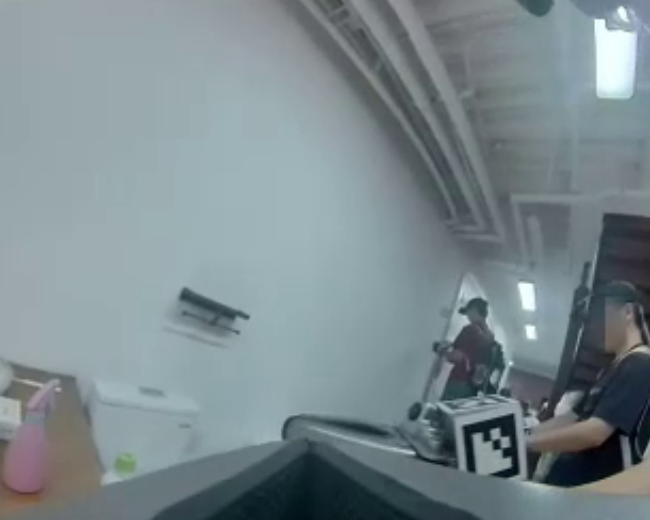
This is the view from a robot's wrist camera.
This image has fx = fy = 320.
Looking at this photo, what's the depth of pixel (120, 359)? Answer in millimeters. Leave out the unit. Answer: 947
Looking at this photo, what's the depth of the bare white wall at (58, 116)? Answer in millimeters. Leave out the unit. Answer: 726
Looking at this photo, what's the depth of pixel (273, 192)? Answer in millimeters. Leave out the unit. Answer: 1354
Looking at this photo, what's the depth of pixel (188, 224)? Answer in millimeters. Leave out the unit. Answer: 1091
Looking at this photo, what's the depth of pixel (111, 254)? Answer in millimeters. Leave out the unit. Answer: 903
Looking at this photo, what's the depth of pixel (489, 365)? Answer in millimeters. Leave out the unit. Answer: 2236
